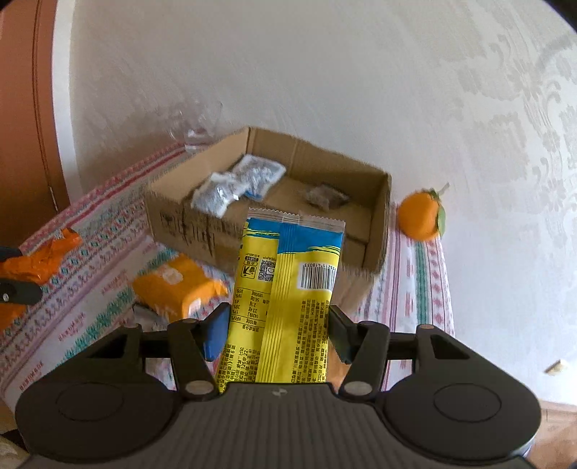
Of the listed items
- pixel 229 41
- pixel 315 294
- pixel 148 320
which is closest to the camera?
pixel 315 294

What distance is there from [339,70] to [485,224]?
40.3 cm

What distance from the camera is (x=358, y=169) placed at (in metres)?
0.402

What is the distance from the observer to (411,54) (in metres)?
0.309

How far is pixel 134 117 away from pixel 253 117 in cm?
34.6

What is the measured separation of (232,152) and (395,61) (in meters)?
0.313

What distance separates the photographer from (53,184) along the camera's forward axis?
0.677 metres

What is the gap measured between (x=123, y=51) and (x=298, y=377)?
29.85 inches

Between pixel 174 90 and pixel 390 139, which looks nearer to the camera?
pixel 390 139

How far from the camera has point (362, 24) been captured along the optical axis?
1.006 feet

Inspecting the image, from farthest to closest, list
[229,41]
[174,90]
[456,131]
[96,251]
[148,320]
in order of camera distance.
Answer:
1. [174,90]
2. [229,41]
3. [456,131]
4. [96,251]
5. [148,320]

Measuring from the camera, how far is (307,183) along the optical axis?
17.63 inches

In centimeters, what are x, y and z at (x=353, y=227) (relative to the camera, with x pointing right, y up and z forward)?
(10.4, 2.8, 36.4)

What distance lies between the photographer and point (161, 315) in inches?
8.27

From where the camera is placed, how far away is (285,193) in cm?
40.3

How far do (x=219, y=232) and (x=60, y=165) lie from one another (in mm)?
879

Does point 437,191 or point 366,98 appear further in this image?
point 437,191

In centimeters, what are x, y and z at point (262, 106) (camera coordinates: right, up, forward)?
(-3.0, 26.6, 45.8)

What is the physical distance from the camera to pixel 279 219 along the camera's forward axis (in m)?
0.159

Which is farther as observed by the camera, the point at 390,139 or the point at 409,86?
the point at 390,139

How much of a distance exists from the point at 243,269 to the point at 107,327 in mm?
167

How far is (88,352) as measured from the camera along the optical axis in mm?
60

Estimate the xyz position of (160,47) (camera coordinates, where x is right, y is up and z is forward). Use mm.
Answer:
(-263, 445, 429)
